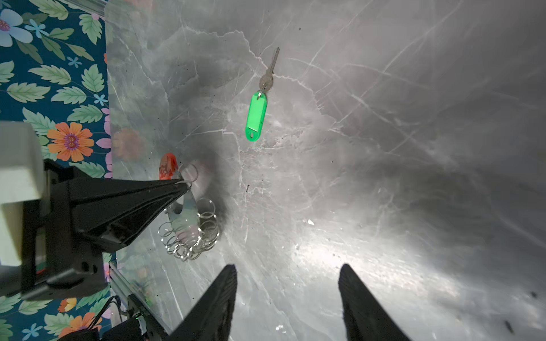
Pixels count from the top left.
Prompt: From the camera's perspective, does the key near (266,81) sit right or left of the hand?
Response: Left

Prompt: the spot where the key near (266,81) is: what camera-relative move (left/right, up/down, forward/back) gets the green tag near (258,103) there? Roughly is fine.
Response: Right 8 mm, up 19 mm and back 6 mm

